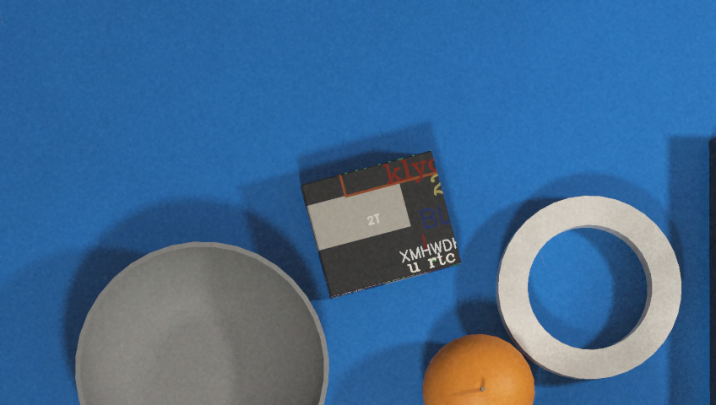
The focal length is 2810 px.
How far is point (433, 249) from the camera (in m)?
1.698
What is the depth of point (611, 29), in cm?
174.2
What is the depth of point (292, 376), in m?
1.707
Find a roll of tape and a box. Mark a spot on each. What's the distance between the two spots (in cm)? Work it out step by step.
Roll of tape: at (652, 262), depth ≈ 170.7 cm
Box: at (380, 224), depth ≈ 169.9 cm
Offset across the image ≈ 16.7 cm
Depth offset = 170.7 - 169.9 = 0.8 cm
Total distance = sqrt(offset across the image^2 + depth offset^2) = sqrt(16.7^2 + 0.8^2) = 16.7 cm
